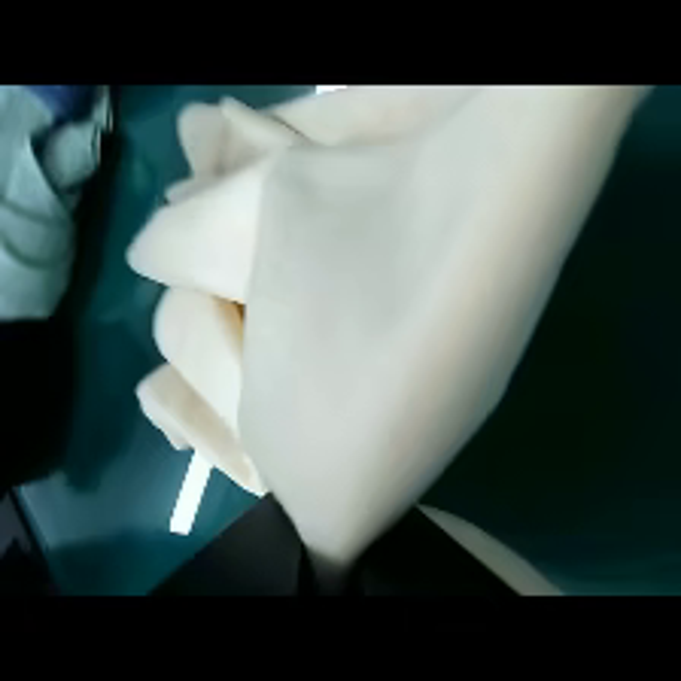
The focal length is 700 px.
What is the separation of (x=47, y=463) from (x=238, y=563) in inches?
19.68

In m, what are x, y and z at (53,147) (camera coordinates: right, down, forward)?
(-0.152, -0.145, 0.437)

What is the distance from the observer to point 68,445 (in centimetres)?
54.2

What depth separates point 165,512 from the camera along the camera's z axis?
0.44 meters

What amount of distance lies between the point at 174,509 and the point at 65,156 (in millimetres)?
232

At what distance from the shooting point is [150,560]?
0.46 meters

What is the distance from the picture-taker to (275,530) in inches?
5.04

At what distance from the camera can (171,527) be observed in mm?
431

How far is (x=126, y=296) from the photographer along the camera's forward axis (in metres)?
0.45

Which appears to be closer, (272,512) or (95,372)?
(272,512)

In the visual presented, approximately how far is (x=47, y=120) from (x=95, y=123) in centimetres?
2.9

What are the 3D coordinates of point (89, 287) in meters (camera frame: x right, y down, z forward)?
(-0.145, -0.064, 0.491)

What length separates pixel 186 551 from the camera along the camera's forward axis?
0.42 m

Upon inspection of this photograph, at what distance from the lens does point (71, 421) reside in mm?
534

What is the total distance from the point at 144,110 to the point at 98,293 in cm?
12.8

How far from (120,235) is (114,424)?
0.13 meters

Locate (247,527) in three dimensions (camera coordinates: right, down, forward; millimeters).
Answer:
(-9, 27, 128)

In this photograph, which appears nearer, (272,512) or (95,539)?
(272,512)

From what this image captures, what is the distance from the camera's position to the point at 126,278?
452 mm

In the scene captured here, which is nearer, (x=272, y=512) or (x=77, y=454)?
(x=272, y=512)

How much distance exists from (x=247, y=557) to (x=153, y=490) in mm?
344
